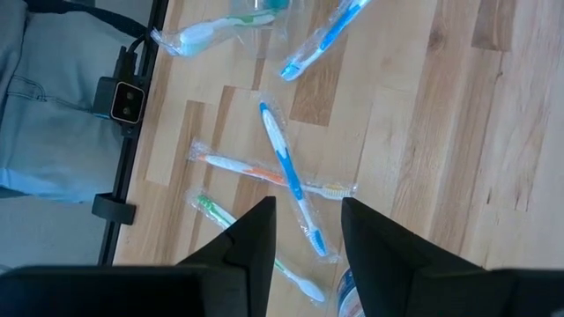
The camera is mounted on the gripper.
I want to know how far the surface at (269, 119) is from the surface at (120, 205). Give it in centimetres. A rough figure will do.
22 centimeters

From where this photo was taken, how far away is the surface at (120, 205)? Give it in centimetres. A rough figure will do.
36 centimeters

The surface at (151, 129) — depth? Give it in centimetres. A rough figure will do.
36 centimeters

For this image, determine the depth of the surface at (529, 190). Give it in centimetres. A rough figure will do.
29 centimeters

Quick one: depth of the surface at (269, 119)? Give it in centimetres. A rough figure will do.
33 centimeters

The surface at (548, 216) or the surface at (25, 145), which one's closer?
the surface at (548, 216)

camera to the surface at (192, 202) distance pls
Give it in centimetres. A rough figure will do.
35 centimeters

